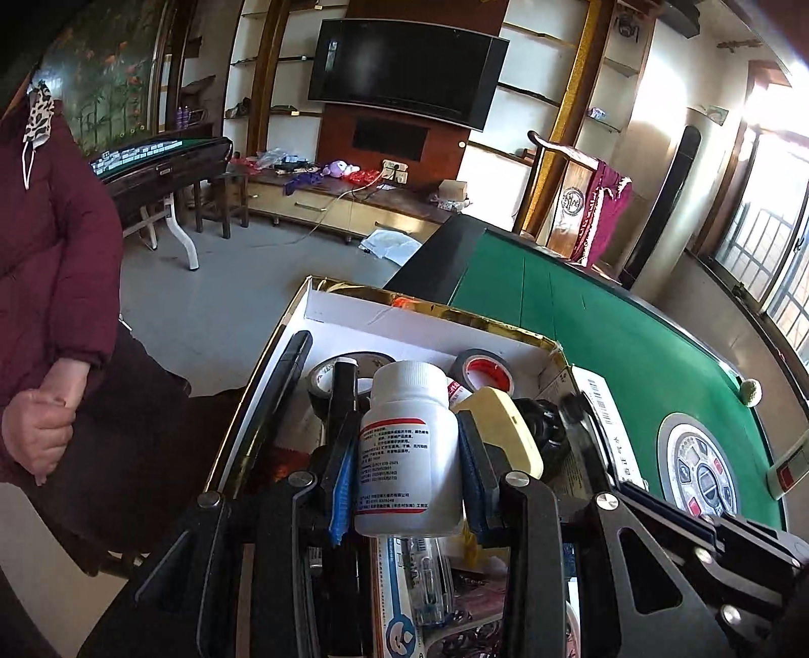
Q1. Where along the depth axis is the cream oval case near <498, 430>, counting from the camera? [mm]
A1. Close to 146 millimetres.

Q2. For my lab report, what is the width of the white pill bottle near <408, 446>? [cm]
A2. 3.2 centimetres or so.

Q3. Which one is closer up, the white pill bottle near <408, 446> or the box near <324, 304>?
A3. Going with the white pill bottle.

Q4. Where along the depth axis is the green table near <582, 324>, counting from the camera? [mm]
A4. That's 369 millimetres.

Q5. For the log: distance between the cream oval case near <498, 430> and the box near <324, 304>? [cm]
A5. Estimated: 14.8 centimetres.

